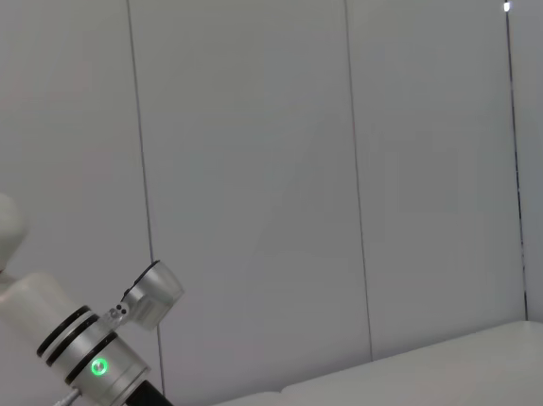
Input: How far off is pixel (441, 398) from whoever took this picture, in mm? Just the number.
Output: 818
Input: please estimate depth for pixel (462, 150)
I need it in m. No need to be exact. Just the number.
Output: 1.08
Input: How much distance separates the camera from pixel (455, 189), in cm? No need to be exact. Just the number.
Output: 107
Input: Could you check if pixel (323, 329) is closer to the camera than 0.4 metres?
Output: No.
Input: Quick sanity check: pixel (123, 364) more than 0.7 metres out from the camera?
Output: No.
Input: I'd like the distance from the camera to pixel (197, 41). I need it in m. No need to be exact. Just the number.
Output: 0.85
